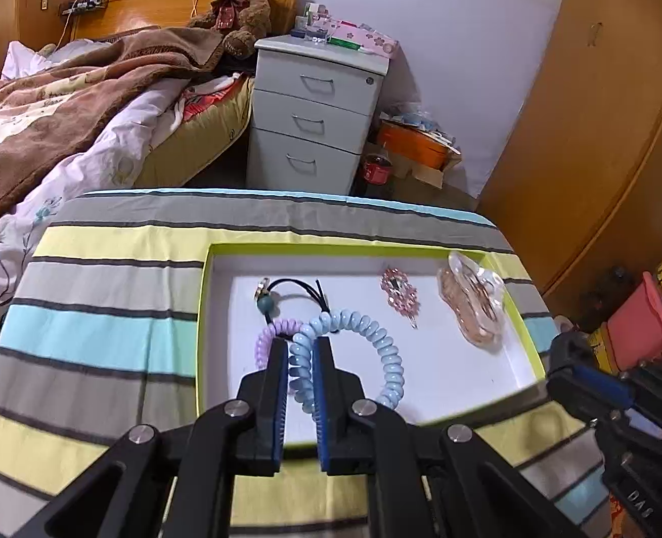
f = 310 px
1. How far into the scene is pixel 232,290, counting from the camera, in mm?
Roughly 240 millimeters
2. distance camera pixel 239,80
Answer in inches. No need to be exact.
Roughly 33 inches
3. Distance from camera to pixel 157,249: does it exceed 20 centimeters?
Yes
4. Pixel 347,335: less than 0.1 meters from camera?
No
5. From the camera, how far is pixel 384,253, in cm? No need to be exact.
Roughly 28 centimeters
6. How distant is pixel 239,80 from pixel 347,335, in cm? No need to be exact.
Roughly 96 centimeters
